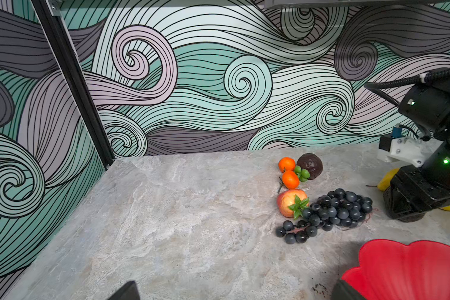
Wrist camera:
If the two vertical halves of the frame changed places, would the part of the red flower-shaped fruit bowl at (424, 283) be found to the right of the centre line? no
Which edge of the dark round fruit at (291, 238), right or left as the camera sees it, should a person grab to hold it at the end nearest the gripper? left
